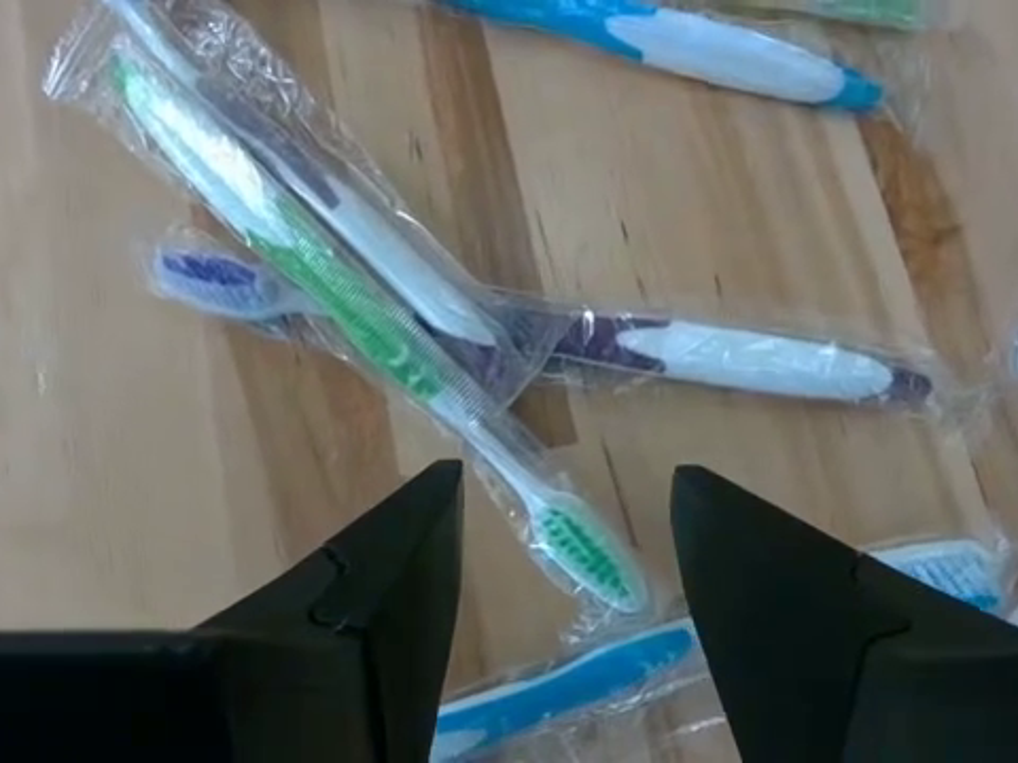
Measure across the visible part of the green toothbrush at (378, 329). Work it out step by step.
True size ≈ 1.5 cm
Opposite edges: (356, 351), (401, 308)
Size in pixels = √((401 − 356)² + (351 − 308)²) = 62 px
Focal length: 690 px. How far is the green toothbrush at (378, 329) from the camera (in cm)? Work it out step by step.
Distance from the camera = focal length × true size ÷ size in pixels = 690 × 1.5 ÷ 62 = 16.7 cm
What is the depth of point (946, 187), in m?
0.163
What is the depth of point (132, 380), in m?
0.171
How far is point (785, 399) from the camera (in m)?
0.155
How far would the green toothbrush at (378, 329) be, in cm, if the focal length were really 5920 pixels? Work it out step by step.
Distance from the camera = focal length × true size ÷ size in pixels = 5920 × 1.5 ÷ 62 = 143.2 cm
